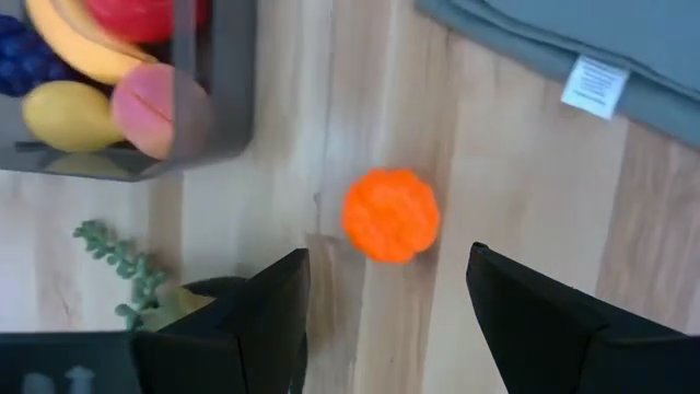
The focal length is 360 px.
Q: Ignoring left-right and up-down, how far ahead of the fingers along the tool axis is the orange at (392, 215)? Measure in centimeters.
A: Approx. 6.7 centimeters.
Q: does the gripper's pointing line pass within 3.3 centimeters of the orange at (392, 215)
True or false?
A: True.
